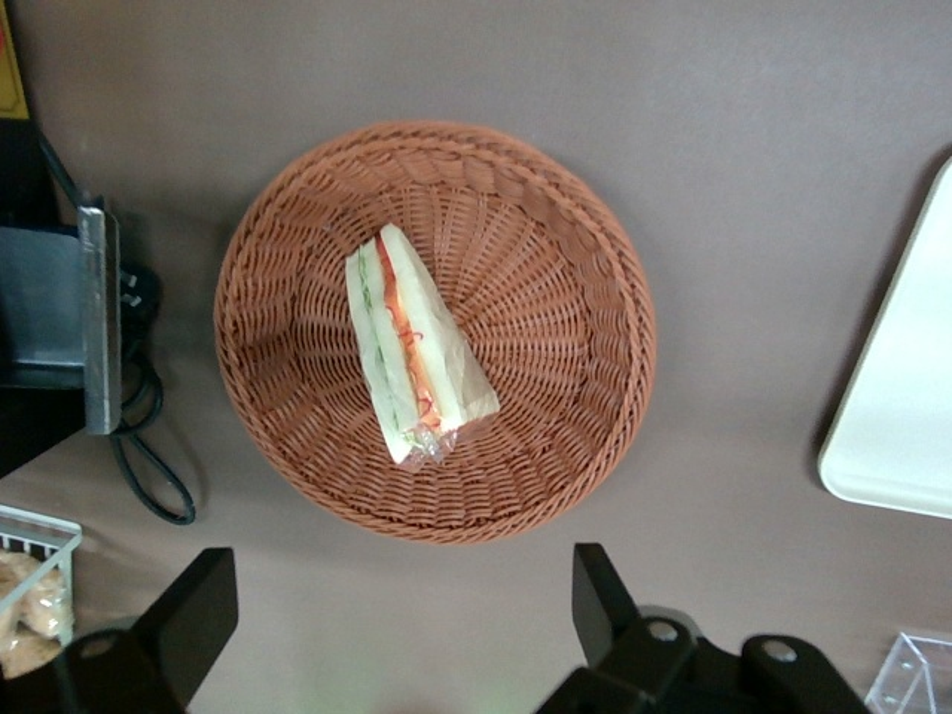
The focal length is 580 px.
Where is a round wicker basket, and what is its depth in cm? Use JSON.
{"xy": [582, 252], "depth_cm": 36.8}
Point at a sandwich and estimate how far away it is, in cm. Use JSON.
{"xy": [415, 348], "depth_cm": 33.3}
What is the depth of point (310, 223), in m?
0.385
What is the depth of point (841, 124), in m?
0.357
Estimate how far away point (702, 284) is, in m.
0.401
